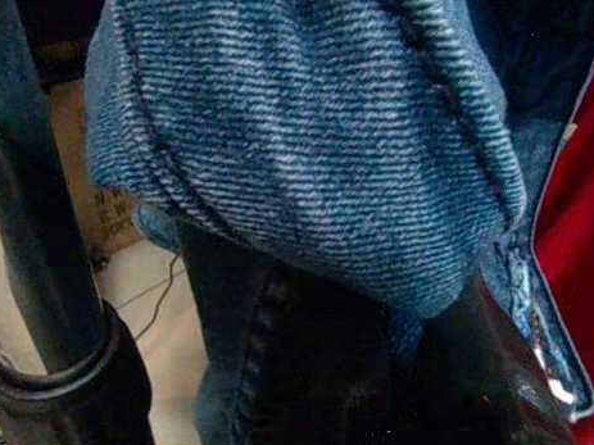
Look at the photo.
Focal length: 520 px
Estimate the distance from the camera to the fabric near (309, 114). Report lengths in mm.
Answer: 56 mm
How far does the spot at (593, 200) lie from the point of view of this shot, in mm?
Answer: 448 mm
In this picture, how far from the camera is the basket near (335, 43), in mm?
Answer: no basket in view
